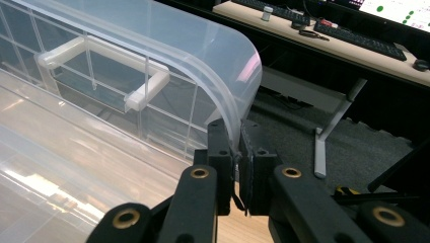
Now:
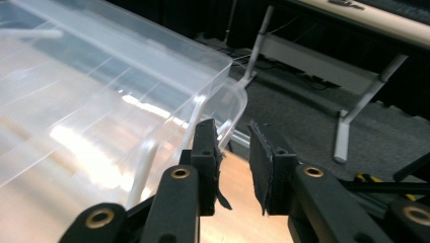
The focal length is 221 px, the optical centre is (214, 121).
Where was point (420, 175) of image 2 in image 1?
[390, 185]
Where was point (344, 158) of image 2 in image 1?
[323, 173]
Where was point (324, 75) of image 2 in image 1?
[297, 96]
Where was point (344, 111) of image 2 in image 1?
[319, 129]
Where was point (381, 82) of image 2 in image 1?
[349, 101]
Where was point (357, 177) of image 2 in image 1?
[337, 191]
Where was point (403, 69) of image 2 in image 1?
[365, 89]
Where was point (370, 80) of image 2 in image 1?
[339, 100]
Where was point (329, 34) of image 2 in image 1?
[300, 59]
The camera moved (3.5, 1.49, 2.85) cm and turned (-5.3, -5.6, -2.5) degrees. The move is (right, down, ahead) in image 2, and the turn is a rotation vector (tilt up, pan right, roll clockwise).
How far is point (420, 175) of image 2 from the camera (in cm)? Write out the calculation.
Match in image 1: (390, 185)
Lens distortion: small
Corrected for the turn = (390, 185) rotated by (5.3, 5.6, 2.5) degrees = (420, 176)
Shift in y = 176 − 175 = 1 px, too small to triangulate
Depth by eye ≈ 101.0 cm
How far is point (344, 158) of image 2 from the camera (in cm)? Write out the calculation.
Match in image 1: (323, 173)
Lens distortion: small
Corrected for the turn = (323, 173) rotated by (5.3, 5.6, 2.5) degrees = (347, 159)
Shift in x = 347 − 344 = 3 px, too small to triangulate
Depth by eye ≈ 128.5 cm
